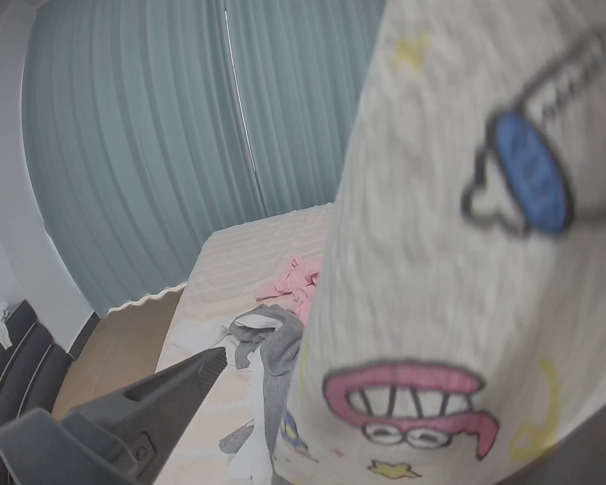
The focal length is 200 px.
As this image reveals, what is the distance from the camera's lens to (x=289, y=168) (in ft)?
4.427

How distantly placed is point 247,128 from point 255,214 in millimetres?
556

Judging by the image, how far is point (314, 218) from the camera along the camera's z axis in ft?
3.259

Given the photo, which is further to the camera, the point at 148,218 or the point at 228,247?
the point at 148,218

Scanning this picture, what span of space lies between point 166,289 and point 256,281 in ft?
4.337

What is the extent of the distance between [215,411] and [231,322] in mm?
165

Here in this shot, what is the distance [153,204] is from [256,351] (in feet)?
4.465

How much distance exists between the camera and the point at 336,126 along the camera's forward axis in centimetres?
132.3

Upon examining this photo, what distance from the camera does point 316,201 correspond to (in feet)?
4.898

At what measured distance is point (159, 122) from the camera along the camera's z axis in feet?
3.280

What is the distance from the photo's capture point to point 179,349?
15.92 inches

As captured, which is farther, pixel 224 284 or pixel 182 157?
pixel 182 157

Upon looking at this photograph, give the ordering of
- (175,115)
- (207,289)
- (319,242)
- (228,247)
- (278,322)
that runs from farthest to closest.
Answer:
(175,115), (228,247), (319,242), (207,289), (278,322)

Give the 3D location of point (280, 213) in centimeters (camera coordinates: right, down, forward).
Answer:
(-16.2, -20.4, 142.5)

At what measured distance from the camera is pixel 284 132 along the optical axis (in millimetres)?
1250

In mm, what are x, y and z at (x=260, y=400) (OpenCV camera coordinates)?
(-59, 205, 221)

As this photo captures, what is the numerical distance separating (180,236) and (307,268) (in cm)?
119.2

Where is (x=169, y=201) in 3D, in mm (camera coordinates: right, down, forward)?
(-883, -272, 1212)

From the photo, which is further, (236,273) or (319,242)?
(319,242)

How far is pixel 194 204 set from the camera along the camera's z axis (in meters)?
1.262

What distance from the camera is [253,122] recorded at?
1.156 metres

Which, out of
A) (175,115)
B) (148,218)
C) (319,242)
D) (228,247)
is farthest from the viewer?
(148,218)

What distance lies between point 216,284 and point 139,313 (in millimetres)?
1229
